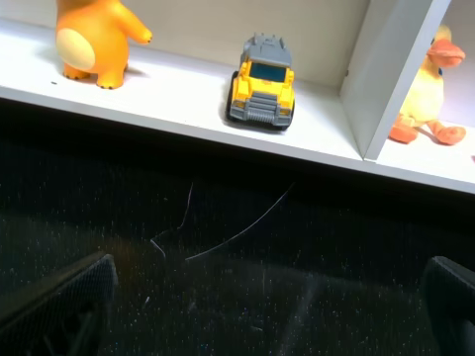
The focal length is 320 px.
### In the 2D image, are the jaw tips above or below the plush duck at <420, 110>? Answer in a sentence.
In the 2D image, the jaw tips are below the plush duck at <420, 110>.

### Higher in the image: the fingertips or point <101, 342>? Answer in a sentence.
In the image, the fingertips appear higher than point <101, 342>.

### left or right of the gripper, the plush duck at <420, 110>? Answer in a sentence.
The side of the gripper that the plush duck at <420, 110> is on is the right.

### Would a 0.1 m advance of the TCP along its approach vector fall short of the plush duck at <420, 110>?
Yes.

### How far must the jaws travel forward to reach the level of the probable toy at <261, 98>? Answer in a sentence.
The fingertips would come level with the probable toy at <261, 98> after a forward move of 22 cm.

